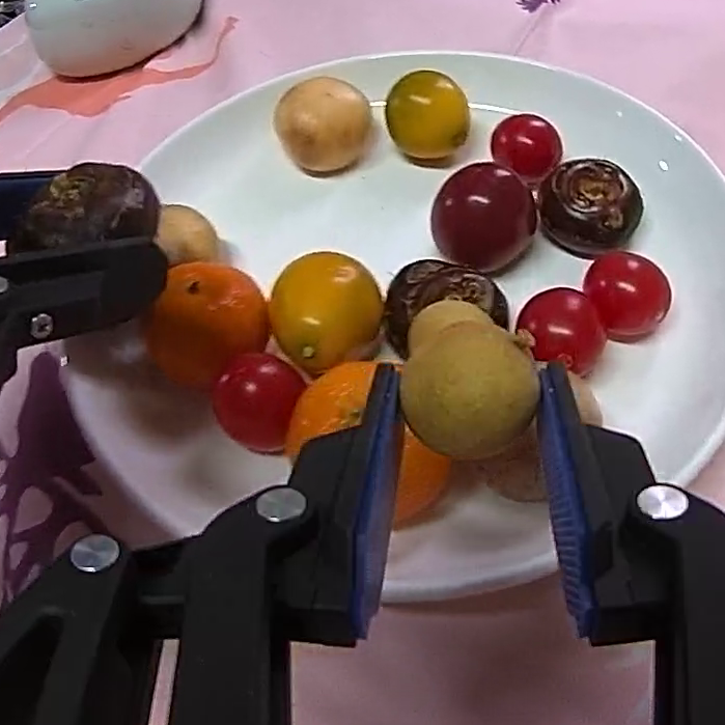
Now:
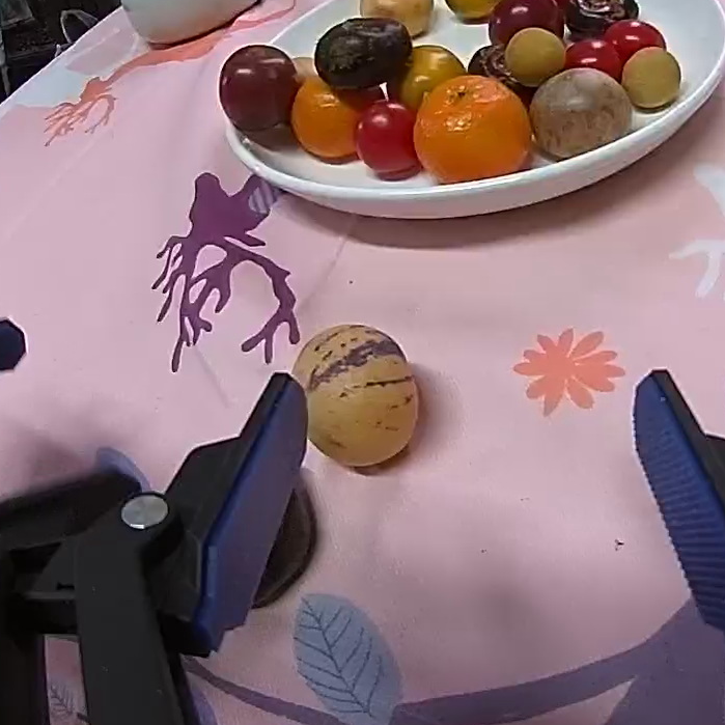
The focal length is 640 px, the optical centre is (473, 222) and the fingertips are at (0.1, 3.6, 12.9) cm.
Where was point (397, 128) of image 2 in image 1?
[270, 405]
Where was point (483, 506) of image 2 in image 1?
out of view
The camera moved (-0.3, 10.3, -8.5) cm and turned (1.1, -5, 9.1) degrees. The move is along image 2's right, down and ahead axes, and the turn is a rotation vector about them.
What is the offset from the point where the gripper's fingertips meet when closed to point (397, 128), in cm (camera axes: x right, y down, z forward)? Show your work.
In image 1: (270, 405)
Lens distortion: large, but it has little effect on this depth
Corrected for the turn = (270, 405) rotated by (-1.1, 5, -9.1) degrees = (360, 439)
Disparity in y = 439 - 128 = 311 px
Pixels from centre = 439 - 222 = 217 px
Depth = (focal length * move down - pixels from centre * move ahead) / disparity = (640 * 10.3 - 217 * (-8.5)) / 311 = (6592 - (-1844.5)) / 311 = 8436.5 / 311 = 27.1 cm
Right of the camera = (x - centre x) * depth / focal length = (397 - 473) * 27.1 / 640 = -3.2 cm
Down from the camera = (y - centre y) * depth / focal length = (128 - 222) * 27.1 / 640 = -4.0 cm
Offset = (right, down, depth) - fingertips = (-3.2, -4.0, 27.1) - (0.1, 3.6, 12.9) = (-3.3, -7.6, 14.2) cm
If I closed now, would that point be between the fingertips? no
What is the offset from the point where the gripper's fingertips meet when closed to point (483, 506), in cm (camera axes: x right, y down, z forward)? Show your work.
In image 1: out of view, so can't triangulate
Depth: about 16.7 cm
Right of the camera: about 0.3 cm
Down from the camera: about 8.0 cm
Offset = (right, down, depth) - fingertips = (0.3, 8.0, 16.7) - (0.1, 3.6, 12.9) = (0.2, 4.4, 3.8) cm
If I closed now, would that point be between the fingertips? no
